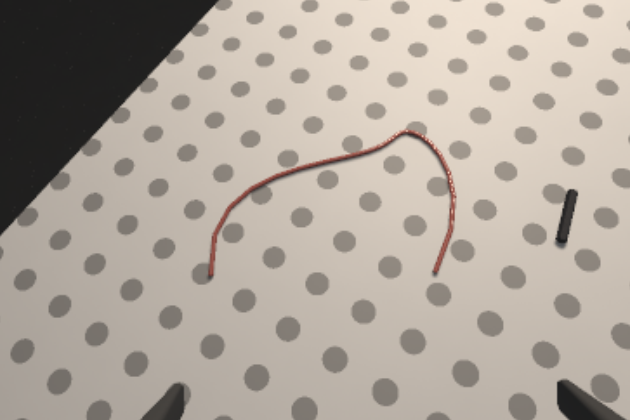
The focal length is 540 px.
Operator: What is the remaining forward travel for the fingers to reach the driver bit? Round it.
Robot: Around 26 cm.
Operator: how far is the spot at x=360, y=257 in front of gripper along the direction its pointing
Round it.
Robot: Around 25 cm.
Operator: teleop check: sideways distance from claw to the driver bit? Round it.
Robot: 16 cm to the right.
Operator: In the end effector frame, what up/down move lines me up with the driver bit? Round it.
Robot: 1 cm up.
